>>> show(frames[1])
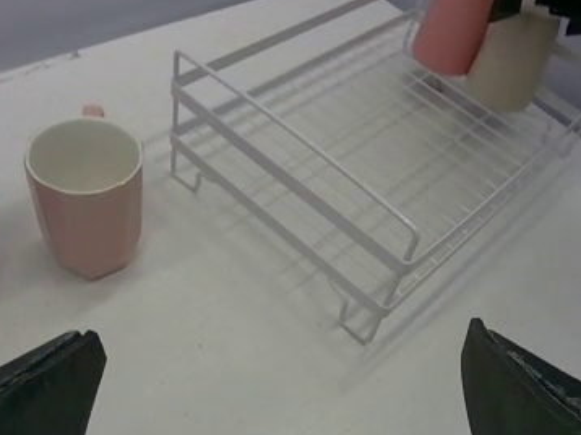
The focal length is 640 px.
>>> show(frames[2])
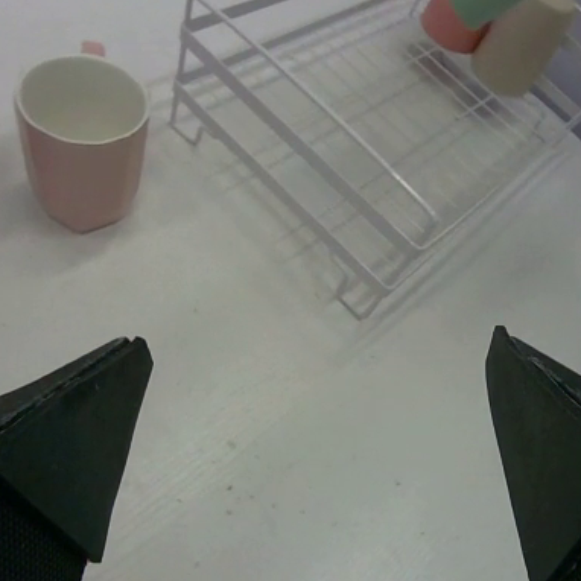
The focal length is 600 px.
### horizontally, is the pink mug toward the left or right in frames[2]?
left

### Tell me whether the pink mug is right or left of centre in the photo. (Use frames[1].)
left

